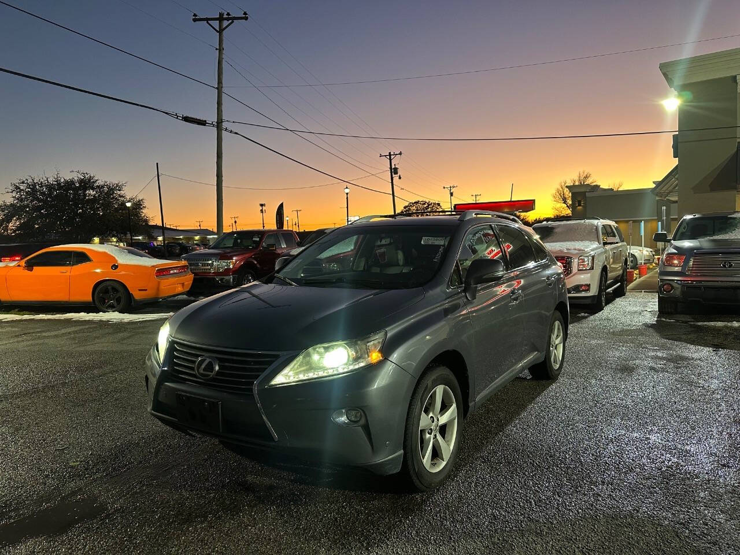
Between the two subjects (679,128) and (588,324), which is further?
(679,128)

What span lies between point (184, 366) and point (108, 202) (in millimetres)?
57045

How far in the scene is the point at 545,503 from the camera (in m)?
2.90

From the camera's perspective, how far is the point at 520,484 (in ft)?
10.3

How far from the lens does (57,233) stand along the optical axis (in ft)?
172

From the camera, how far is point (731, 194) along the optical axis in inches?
861

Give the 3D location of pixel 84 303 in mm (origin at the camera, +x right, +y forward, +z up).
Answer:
(-5969, 10945, -538)

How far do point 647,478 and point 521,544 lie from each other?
46.5 inches

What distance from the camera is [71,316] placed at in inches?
411

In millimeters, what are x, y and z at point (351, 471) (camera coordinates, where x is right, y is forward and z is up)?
(-96, 2770, -1027)

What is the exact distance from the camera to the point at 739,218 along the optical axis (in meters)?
9.66

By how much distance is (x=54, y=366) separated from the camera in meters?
6.29

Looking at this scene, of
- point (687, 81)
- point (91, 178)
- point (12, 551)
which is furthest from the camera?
point (91, 178)

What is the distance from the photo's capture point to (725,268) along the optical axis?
8109 millimetres

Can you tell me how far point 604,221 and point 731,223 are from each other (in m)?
2.79

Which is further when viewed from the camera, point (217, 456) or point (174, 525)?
point (217, 456)

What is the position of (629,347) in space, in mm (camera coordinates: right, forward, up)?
(3394, 6848, -919)

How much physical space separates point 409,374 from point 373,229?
192 cm

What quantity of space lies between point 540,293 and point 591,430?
1.29 meters

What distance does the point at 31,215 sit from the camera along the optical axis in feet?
168

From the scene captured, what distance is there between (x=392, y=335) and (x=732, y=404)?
3563 mm

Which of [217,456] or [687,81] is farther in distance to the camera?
[687,81]

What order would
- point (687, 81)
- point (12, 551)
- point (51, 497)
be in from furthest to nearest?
1. point (687, 81)
2. point (51, 497)
3. point (12, 551)
